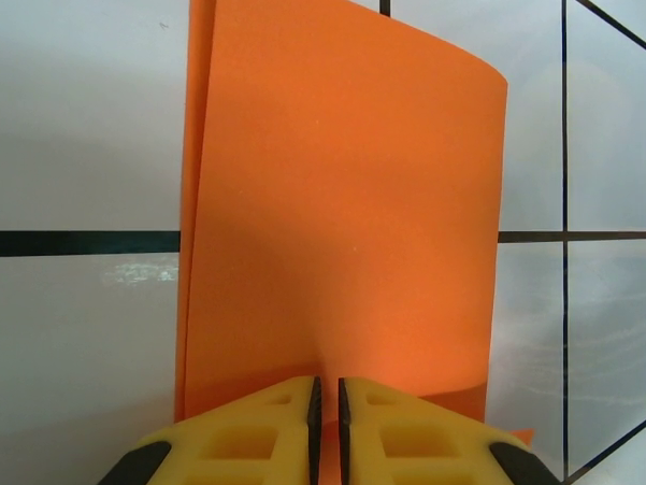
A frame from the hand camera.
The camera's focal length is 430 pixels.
Checking: how far is the spot at (207,455) from my camera right now? A rough figure will do. Tell me briefly.

The depth of the spot at (207,455) is 7 cm.

Work out how far the spot at (421,275) is from the camera's viewpoint. A rough figure will do. Answer in a sentence.

From where the picture was taken, the spot at (421,275) is about 12 cm away.

Camera-wise, the spot at (405,241) or the spot at (282,193), which is closer? Answer in a sentence.

The nearer to the camera, of the spot at (405,241) and the spot at (282,193), is the spot at (282,193).

If you measured straight from the spot at (421,275) to the spot at (563,272) with a ruler, what would you get? A rough figure will do. Answer in a sentence.

The Euclidean distance from the spot at (421,275) to the spot at (563,272) measures 9 cm.

What's the additional depth of the spot at (563,272) compared with the spot at (25,424)? A rough figure will do. Answer in a sentence.

Subtracting the depth of the spot at (25,424) from that of the spot at (563,272) gives 10 cm.

Depth to the spot at (398,270), please. A rough figure will do. Answer in a sentence.

In this image, the depth of the spot at (398,270) is roughly 11 cm.

If you measured straight from the spot at (282,193) to the spot at (405,241) with a ruler, what would you get? A rough figure will do. Answer in a sentence.

The spot at (282,193) and the spot at (405,241) are 4 cm apart.

